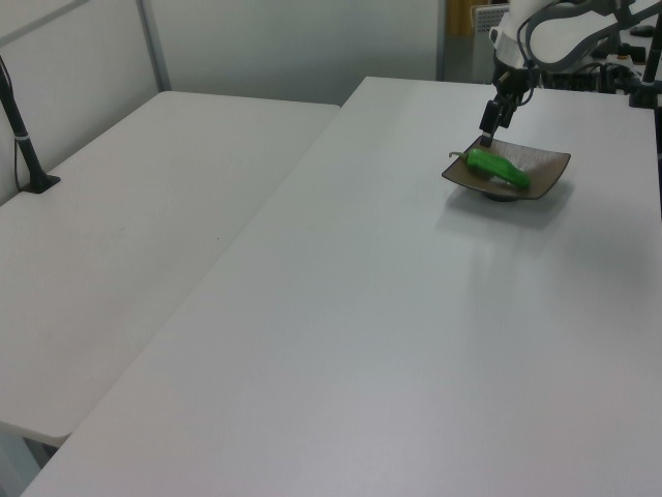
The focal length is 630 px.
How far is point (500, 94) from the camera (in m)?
1.201
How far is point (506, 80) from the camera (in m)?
1.178
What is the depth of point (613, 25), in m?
0.938
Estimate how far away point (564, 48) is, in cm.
98.6
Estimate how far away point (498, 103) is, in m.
1.194
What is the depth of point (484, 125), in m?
1.218
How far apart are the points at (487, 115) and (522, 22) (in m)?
0.179
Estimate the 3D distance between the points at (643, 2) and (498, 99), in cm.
33.6
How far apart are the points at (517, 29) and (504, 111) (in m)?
0.164
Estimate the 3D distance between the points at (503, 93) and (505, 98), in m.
0.011
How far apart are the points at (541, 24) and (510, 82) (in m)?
0.186
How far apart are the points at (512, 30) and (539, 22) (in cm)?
12.3
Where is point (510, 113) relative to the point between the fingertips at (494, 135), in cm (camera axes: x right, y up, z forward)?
3.2, 4.5, 0.1
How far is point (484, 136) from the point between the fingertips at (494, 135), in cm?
6.2
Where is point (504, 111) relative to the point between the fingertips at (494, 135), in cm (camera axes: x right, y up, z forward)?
-0.2, 3.2, -7.6
